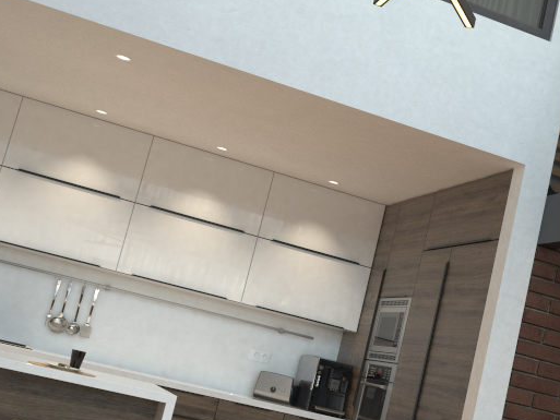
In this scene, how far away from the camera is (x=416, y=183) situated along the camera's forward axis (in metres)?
6.09

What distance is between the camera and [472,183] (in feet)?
18.5

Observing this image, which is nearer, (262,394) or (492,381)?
(492,381)

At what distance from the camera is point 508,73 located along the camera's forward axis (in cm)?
504

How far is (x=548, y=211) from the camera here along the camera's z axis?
16.3 ft

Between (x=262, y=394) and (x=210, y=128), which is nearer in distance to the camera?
(x=210, y=128)

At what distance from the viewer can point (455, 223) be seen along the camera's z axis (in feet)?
18.7

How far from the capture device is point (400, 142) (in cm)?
522

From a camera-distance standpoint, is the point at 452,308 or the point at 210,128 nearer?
the point at 452,308

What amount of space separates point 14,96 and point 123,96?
1.04m

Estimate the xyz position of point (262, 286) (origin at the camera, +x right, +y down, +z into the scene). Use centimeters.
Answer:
(-12, 53, 673)

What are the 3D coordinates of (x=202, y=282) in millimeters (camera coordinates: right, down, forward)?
(-519, 487, 6630)

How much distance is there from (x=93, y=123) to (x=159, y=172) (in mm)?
536

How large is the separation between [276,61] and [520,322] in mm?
1818

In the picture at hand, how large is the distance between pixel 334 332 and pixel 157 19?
3270mm

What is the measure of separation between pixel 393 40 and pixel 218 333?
2872 millimetres

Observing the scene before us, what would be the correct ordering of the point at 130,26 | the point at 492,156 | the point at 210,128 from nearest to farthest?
the point at 130,26, the point at 492,156, the point at 210,128

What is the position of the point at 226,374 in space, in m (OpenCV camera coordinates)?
(-0.37, 1.17, 6.93)

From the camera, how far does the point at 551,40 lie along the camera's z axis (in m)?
5.13

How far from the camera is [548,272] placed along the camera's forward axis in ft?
16.4

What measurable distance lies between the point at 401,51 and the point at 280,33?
635 millimetres

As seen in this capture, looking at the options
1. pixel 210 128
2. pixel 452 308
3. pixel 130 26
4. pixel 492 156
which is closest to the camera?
pixel 130 26

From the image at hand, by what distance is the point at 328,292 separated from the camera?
6.84m
